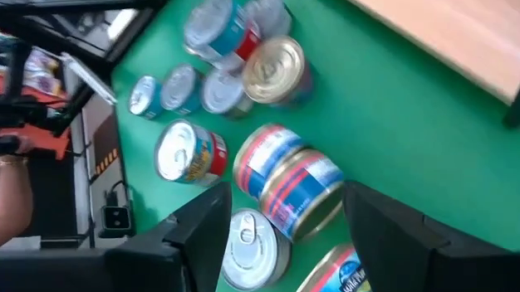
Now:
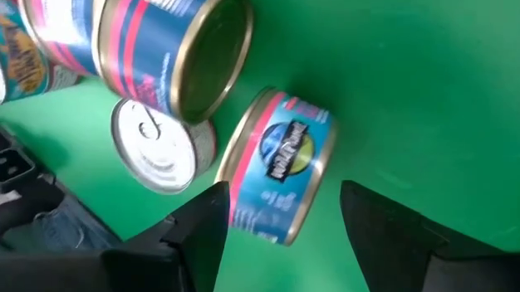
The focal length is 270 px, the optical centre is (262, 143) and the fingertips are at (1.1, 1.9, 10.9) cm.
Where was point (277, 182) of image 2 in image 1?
out of view
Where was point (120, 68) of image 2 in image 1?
[275, 199]
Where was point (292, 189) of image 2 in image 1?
out of view
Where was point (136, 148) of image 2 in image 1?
[231, 246]
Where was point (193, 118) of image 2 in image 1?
[296, 240]
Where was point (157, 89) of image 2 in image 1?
[291, 215]
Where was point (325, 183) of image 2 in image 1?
out of view
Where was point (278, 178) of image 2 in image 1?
out of view
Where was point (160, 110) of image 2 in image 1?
[283, 227]
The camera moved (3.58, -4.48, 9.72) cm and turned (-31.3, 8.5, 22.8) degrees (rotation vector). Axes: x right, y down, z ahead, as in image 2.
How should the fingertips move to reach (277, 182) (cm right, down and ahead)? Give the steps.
Same point in image 1: out of view, so can't triangulate
Depth by eye ~ 12.0 cm
Right of the camera = (x - centre x) * depth / focal length = (277 - 262) * 12.0 / 270 = 0.7 cm
Down from the camera = (y - centre y) * depth / focal length = (182 - 143) * 12.0 / 270 = 1.7 cm
From the fingertips = (right, down, depth) - fingertips = (0.7, 1.7, 12.0) - (1.1, 1.9, 10.9) = (-0.4, -0.2, 1.1) cm
Is that point where the fingertips would close? maybe
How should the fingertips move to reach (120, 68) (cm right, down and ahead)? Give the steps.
Same point in image 1: (275, 199)
Lens distortion: small
Corrected for the turn = (275, 199) rotated by (31.3, -8.5, -22.8) degrees = (226, 49)
Disparity in x = 226 - 120 = 106 px
Pixels from centre = 226 - 262 = -36 px
Depth = (focal length * move right - pixels from centre * move ahead) / disparity = (270 * 3.58 - (-36) * 9.72) / 106 = (966.6 - (-349.92)) / 106 = 1316.52 / 106 = 12.4 cm
Right of the camera = (x - centre x) * depth / focal length = (120 - 262) * 12.4 / 270 = -6.5 cm
Down from the camera = (y - centre y) * depth / focal length = (68 - 143) * 12.4 / 270 = -3.4 cm
From the fingertips = (right, down, depth) - fingertips = (-6.5, -3.4, 12.4) - (1.1, 1.9, 10.9) = (-7.6, -5.3, 1.5) cm
Is that point where the fingertips would close? no
